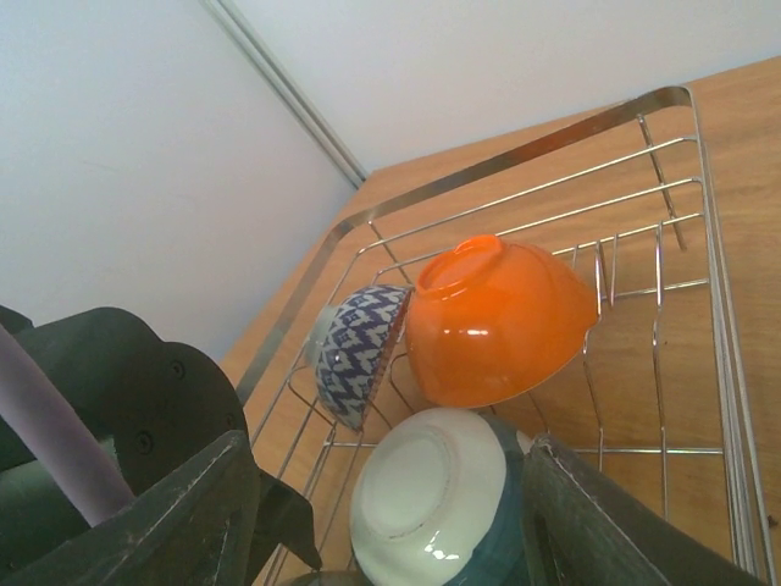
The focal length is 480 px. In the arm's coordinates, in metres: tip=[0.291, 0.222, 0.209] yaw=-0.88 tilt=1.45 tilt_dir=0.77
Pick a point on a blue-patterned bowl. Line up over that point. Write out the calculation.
Blue-patterned bowl: pixel (360, 348)
Going straight down, the gripper lands: below the image
Gap right in the image ≈ -0.084 m
Gap up in the image ≈ 0.171 m
Image right, in the arm's axes = (cos(yaw), sin(yaw)) = (cos(-0.88), sin(-0.88)) = (0.637, -0.771)
Image up, in the arm's axes = (-sin(yaw), cos(yaw)) = (0.771, 0.637)
Move = gap right · image right + gap up · image up = -0.084 · (0.637, -0.771) + 0.171 · (0.771, 0.637) = (0.078, 0.174) m
New position = tip + move = (0.291, 0.222) + (0.078, 0.174) = (0.369, 0.396) m
Distance to move = √(0.078² + 0.174²) = 0.191 m
Lined up before the move (within 0.02 m)? 0.191 ≥ 0.02, so no
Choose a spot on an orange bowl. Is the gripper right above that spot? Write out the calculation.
Orange bowl: pixel (494, 322)
Going straight down, the gripper lands: below the image
Gap right in the image ≈ 0.004 m
Gap up in the image ≈ 0.132 m
Image right, in the arm's axes = (cos(yaw), sin(yaw)) = (cos(-0.88), sin(-0.88)) = (0.637, -0.771)
Image up, in the arm's axes = (-sin(yaw), cos(yaw)) = (0.771, 0.637)
Move = gap right · image right + gap up · image up = 0.004 · (0.637, -0.771) + 0.132 · (0.771, 0.637) = (0.104, 0.081) m
New position = tip + move = (0.291, 0.222) + (0.104, 0.081) = (0.395, 0.303) m
Distance to move = √(0.104² + 0.081²) = 0.132 m
Lined up (within 0.02 m)? 0.132 ≥ 0.02, so no
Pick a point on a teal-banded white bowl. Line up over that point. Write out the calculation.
Teal-banded white bowl: pixel (427, 501)
Going straight down, the gripper lands: below the image
Gap right in the image ≈ -0.052 m
Gap up in the image ≈ 0.063 m
Image right, in the arm's axes = (cos(yaw), sin(yaw)) = (cos(-0.88), sin(-0.88)) = (0.637, -0.771)
Image up, in the arm's axes = (-sin(yaw), cos(yaw)) = (0.771, 0.637)
Move = gap right · image right + gap up · image up = -0.052 · (0.637, -0.771) + 0.063 · (0.771, 0.637) = (0.015, 0.080) m
New position = tip + move = (0.291, 0.222) + (0.015, 0.080) = (0.306, 0.302) m
Distance to move = √(0.015² + 0.080²) = 0.081 m
Lined up before the move (within 0.02 m)? 0.081 ≥ 0.02, so no
